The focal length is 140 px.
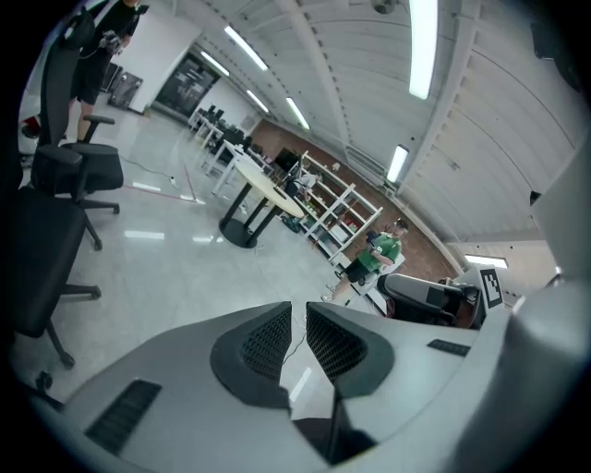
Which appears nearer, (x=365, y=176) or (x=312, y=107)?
(x=312, y=107)

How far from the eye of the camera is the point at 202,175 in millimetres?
2130

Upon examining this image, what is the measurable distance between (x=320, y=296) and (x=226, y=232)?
1.597 meters

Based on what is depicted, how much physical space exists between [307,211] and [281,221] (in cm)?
120.7

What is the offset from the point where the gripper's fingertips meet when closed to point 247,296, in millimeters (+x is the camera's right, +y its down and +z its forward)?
(-437, 473, 1002)

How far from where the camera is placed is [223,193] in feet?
7.286

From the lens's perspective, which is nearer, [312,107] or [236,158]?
[236,158]

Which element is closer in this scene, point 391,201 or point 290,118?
point 391,201

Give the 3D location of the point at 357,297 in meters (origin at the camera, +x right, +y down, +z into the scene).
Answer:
(1.549, 1.550, 3.161)

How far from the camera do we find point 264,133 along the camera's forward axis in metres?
5.523

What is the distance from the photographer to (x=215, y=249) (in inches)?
48.64

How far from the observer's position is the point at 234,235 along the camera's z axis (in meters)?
1.607

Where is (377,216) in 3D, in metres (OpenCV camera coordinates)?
(2.303, -0.545, 3.604)

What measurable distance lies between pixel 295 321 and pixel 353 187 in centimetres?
344.3

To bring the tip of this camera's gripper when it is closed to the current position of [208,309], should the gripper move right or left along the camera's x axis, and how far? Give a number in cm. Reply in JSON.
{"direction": "left", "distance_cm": 60.9}

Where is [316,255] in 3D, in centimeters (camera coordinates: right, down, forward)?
(48.3, 48.1, 331.8)

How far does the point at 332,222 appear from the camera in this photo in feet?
13.161

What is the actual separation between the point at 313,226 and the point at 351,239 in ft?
3.612

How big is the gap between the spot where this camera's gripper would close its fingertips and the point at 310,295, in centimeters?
188.5

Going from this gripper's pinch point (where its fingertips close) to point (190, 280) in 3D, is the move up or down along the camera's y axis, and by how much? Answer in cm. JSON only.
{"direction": "down", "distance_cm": 27.1}

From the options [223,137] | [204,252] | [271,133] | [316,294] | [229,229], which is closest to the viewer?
[204,252]

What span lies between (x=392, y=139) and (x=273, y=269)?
3079 millimetres

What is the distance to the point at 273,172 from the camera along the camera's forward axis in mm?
5164

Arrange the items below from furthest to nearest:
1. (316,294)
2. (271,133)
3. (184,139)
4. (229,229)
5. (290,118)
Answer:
(271,133) > (290,118) > (184,139) > (316,294) > (229,229)

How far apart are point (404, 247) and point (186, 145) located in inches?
252.27

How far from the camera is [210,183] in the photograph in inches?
84.82

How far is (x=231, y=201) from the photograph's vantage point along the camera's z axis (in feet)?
7.259
